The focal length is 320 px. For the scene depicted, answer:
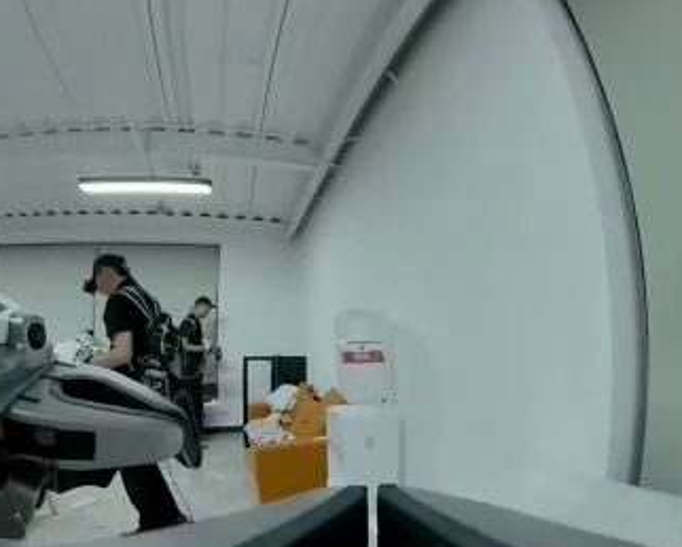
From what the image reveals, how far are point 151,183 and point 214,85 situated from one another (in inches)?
42.03

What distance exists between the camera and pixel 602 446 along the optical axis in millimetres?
522

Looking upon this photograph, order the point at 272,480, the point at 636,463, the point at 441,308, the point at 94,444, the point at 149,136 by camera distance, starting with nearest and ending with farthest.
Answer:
the point at 94,444 → the point at 636,463 → the point at 441,308 → the point at 272,480 → the point at 149,136

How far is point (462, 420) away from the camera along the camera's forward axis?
1.02 metres

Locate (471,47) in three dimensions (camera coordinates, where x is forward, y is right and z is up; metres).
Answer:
(1.165, 0.505, 0.948)

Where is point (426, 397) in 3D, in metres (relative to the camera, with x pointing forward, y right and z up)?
(1.250, 0.361, -0.517)

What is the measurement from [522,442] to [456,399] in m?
0.33

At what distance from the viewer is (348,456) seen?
4.191ft

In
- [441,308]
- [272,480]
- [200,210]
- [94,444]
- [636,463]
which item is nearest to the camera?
[94,444]

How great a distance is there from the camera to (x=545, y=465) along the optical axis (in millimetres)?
657

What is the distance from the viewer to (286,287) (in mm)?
4437

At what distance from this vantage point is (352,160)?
2511 mm

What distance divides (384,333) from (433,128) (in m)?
0.98

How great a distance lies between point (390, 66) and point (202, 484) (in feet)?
11.15

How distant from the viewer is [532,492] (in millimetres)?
662

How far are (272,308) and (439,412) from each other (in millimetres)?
3445

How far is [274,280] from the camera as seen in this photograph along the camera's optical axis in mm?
4426

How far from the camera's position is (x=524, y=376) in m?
0.80

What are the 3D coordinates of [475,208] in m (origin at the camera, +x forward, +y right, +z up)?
(1.093, 0.471, 0.240)

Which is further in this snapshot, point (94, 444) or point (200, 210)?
point (200, 210)

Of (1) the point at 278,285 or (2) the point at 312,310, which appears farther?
(1) the point at 278,285

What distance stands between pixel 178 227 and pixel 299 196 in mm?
1806

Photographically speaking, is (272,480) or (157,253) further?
(157,253)
